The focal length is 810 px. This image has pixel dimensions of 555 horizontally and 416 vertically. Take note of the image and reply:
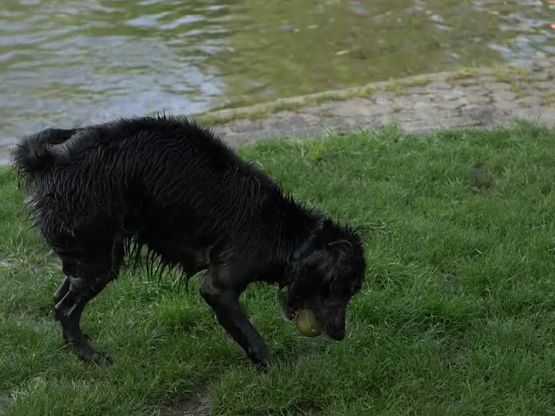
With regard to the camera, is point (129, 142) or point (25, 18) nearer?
point (129, 142)

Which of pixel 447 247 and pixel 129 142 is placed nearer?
pixel 129 142

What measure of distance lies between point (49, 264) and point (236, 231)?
184 centimetres

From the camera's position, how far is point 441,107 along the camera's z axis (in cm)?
858

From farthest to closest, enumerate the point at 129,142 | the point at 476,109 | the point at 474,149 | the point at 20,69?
the point at 20,69, the point at 476,109, the point at 474,149, the point at 129,142

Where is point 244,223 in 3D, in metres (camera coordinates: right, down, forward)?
(-0.16, 0.08, 4.02)

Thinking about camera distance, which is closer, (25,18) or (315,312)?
(315,312)

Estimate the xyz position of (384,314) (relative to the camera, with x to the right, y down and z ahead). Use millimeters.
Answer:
(620, 619, 4738)

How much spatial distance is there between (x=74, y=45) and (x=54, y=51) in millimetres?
342

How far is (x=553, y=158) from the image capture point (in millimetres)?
6670

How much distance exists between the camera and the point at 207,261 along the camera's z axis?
4101 millimetres

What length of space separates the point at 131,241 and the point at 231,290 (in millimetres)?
603

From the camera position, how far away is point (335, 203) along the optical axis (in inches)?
236

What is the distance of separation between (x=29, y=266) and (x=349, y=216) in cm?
223

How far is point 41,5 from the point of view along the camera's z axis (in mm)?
12524

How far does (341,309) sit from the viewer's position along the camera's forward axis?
4074 millimetres

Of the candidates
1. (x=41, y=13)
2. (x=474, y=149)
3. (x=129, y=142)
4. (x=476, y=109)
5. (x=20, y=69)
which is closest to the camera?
(x=129, y=142)

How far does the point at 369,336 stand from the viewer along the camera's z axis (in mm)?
4539

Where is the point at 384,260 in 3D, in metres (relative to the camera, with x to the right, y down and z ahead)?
(0.68, 0.33, 5.20)

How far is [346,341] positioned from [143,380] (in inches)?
44.8

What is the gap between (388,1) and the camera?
42.7 ft

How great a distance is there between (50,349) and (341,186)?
2.73m

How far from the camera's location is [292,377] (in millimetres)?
4161
